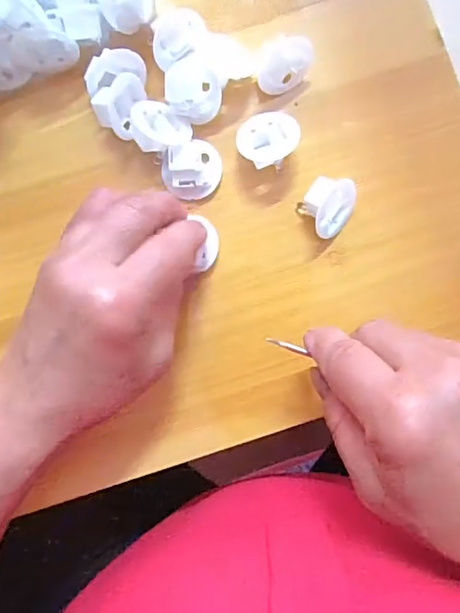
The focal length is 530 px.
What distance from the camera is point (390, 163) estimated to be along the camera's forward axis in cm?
29.1

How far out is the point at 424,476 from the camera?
0.613 feet

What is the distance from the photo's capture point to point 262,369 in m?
0.291

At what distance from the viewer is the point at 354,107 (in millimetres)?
289

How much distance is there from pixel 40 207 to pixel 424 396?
0.743ft

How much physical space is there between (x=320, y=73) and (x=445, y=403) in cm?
19.5

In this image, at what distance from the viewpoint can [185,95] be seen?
0.896ft

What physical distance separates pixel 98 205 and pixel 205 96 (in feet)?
0.280

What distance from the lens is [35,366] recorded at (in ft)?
0.750

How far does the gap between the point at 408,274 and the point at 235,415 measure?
12.4 centimetres

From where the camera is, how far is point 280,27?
0.944 feet

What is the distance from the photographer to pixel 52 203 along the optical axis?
0.298m

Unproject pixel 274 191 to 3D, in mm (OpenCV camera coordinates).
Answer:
(25, -65, 292)

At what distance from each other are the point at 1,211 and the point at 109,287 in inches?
4.79

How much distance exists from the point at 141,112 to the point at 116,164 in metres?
0.033

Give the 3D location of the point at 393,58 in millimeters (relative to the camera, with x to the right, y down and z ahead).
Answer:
(91, -138, 284)

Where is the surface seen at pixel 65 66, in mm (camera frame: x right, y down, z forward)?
(-90, -131, 285)

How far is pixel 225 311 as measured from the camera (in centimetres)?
29.2

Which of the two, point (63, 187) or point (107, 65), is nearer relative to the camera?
point (107, 65)
